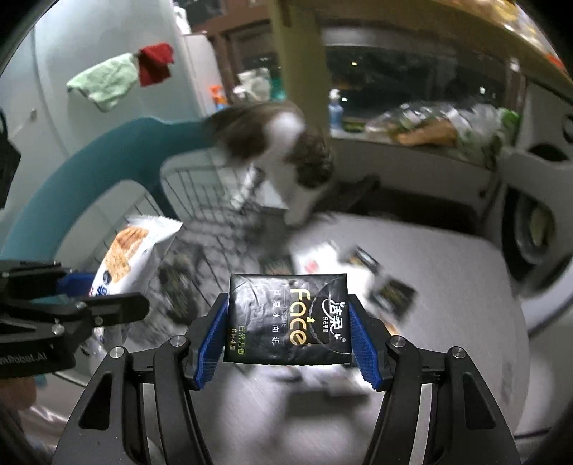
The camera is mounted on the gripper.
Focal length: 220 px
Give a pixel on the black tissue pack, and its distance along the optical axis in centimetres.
(288,318), 10.2 cm
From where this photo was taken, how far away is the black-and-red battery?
I can't see the black-and-red battery here.
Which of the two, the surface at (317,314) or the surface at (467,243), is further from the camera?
the surface at (467,243)
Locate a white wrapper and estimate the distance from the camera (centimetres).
(315,261), 29.8 cm
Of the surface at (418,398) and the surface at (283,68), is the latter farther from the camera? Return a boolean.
true
